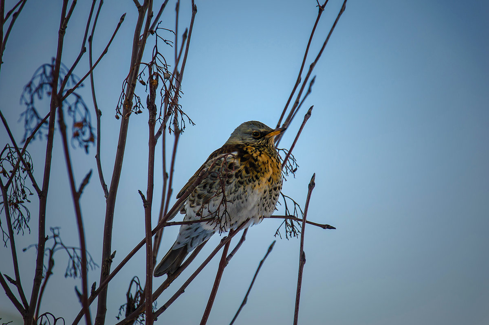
Q1. How far is the bird perched on branch at pixel <229, 189> away from the surface at <263, 179>? Use centimeters. No need to be exact.
A1. 5

Q2. For this image, determine the depth of the bird perched on branch. Use centimeters. No need to be exact.
A2. 55

Q3. Depth reading at the surface at <263, 179>? Use centimeters. No need to be exact.
A3. 58

Q4. So how far away from us is the surface at <263, 185> in this picture? Use centimeters. No need to be exact.
A4. 58

